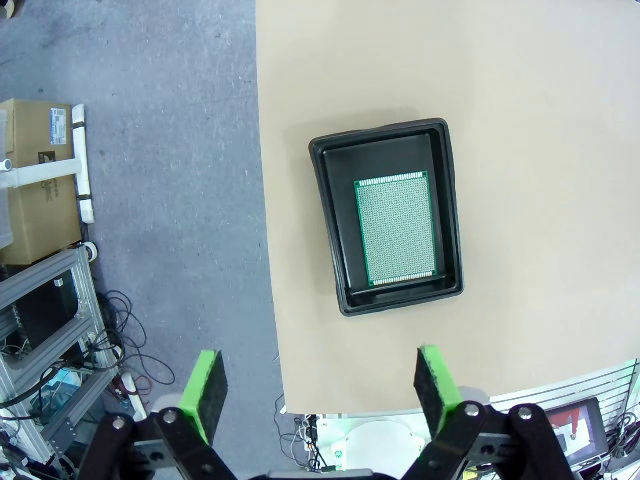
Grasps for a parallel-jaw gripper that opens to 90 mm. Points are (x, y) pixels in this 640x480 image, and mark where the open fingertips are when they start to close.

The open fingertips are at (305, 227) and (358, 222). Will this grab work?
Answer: Yes

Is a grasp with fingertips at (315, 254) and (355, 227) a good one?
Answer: Yes

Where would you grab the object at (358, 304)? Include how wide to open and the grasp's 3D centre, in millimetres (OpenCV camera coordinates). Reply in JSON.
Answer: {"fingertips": [[429, 210], [459, 205]], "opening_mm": 35, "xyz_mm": [134, -39, 372]}

